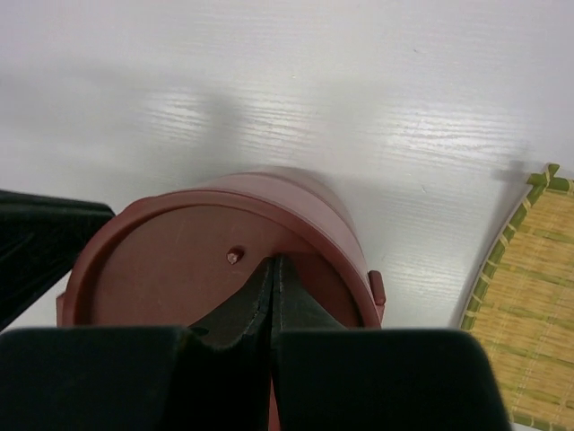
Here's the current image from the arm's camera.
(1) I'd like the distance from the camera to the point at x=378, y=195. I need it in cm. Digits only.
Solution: 29.4
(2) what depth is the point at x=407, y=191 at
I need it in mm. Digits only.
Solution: 290
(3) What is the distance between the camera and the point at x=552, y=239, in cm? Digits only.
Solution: 27.5
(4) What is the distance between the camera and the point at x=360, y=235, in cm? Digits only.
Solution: 30.3
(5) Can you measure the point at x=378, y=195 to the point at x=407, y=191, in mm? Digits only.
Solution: 23
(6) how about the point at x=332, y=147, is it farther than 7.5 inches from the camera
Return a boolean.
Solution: true
